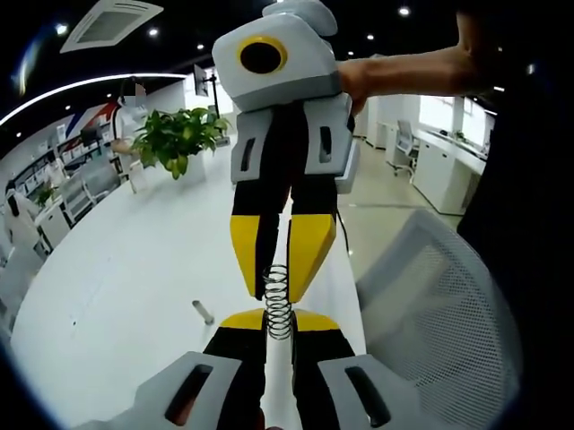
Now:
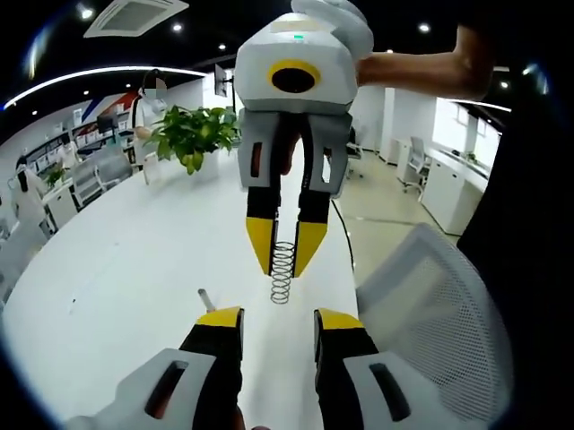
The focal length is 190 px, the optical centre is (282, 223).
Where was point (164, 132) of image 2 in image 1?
[146, 138]
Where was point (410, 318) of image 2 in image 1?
[414, 308]
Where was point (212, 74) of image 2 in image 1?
[191, 75]
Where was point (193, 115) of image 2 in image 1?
[174, 118]
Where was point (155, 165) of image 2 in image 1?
[141, 173]
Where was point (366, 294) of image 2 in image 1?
[367, 286]
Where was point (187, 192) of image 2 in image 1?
[175, 197]
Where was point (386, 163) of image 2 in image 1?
[374, 148]
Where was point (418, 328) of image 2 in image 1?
[423, 317]
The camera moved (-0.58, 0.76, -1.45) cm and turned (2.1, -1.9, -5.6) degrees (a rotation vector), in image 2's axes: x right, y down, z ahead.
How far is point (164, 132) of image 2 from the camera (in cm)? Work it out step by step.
Match in image 1: (146, 138)
Lens distortion: too large to triangulate
Depth ≈ 51.8 cm
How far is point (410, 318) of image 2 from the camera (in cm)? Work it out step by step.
Match in image 1: (414, 308)
Lens distortion: too large to triangulate
Depth ≈ 21.6 cm
